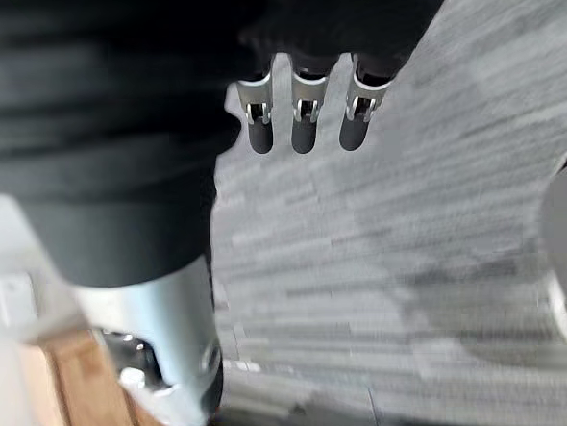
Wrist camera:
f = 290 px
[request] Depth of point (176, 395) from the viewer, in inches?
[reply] About 3.0in
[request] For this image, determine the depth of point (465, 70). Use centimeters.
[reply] About 50.6cm
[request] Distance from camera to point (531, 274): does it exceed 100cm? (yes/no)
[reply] No
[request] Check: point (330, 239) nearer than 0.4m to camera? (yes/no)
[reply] No
